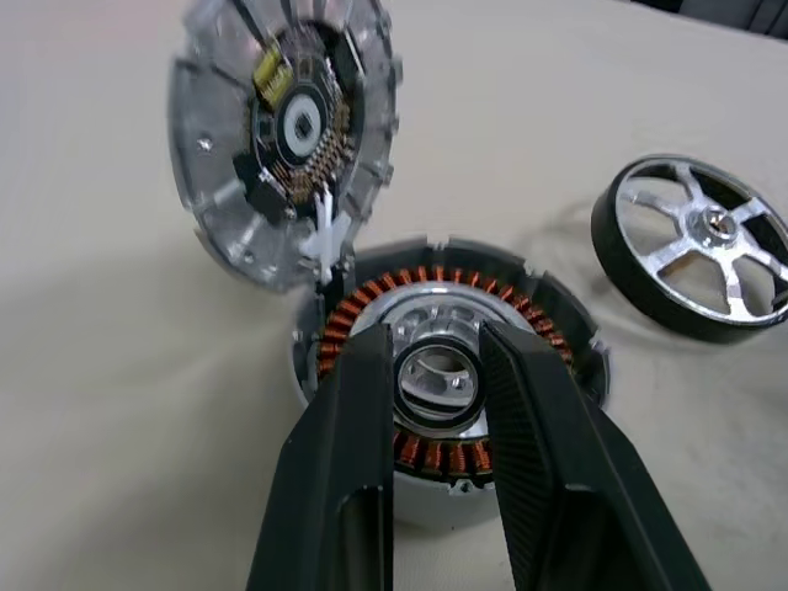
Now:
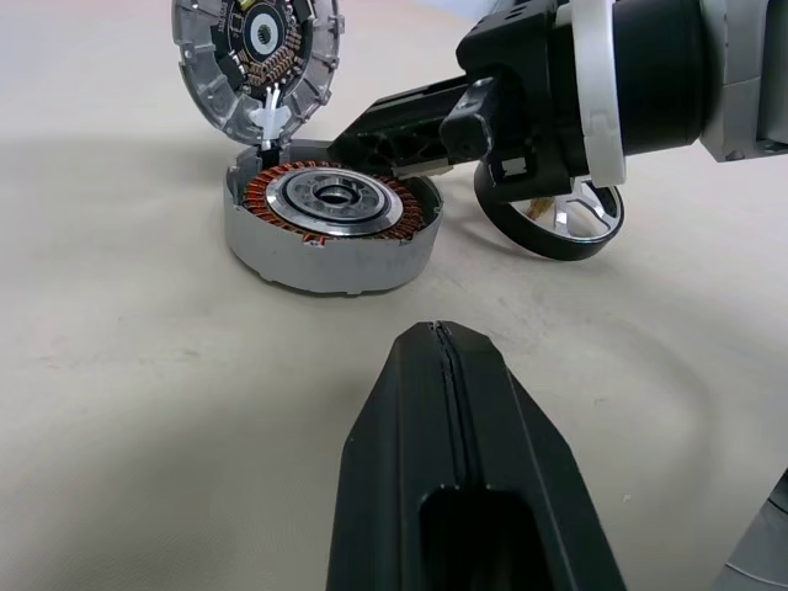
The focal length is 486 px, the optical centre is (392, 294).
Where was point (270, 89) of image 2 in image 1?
[319, 196]
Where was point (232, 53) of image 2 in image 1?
[264, 174]
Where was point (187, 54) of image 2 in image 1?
[208, 221]
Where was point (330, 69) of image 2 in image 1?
[388, 136]
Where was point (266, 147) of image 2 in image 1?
[327, 279]
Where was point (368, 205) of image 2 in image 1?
hidden
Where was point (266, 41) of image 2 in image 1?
[307, 134]
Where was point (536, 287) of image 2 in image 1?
[723, 408]
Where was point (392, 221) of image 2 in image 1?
hidden
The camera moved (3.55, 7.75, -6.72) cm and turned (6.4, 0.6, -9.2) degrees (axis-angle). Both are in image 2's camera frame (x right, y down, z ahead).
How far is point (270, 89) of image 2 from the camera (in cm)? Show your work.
In image 1: (319, 196)
Lens distortion: small
Without the rotation = (319, 196) rotated by (-6.4, -0.6, 9.2) degrees = (327, 241)
Disparity in y = 241 - 89 = 152 px
Pixels from centre = 241 - 294 = -53 px
Depth = (focal length * move down - pixels from centre * move ahead) / disparity = (486 * 7.75 - (-53) * (-6.72)) / 152 = (3766.5 - 356.16) / 152 = 3410.34 / 152 = 22.4 cm
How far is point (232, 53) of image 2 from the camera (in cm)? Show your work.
In image 1: (264, 174)
Lens distortion: small
Without the rotation = (264, 174) rotated by (-6.4, -0.6, 9.2) degrees = (278, 211)
Disparity in y = 211 - 53 = 158 px
Pixels from centre = 211 - 294 = -83 px
Depth = (focal length * move down - pixels from centre * move ahead) / disparity = (486 * 7.75 - (-83) * (-6.72)) / 158 = (3766.5 - 557.76) / 158 = 3208.74 / 158 = 20.3 cm
